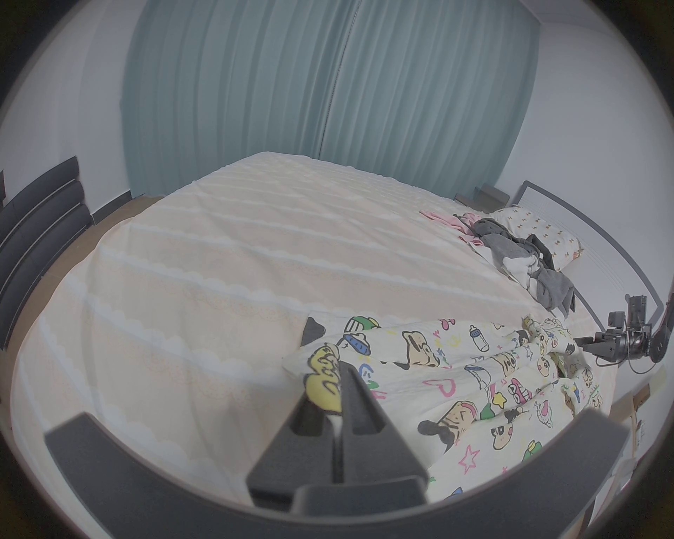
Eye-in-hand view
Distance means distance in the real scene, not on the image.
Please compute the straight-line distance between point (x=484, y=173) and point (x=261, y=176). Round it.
196 centimeters
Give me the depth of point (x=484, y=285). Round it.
31 centimeters
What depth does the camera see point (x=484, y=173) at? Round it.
132 centimeters
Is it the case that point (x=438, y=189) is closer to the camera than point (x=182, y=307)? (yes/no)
No
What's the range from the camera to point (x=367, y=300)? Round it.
21 centimeters
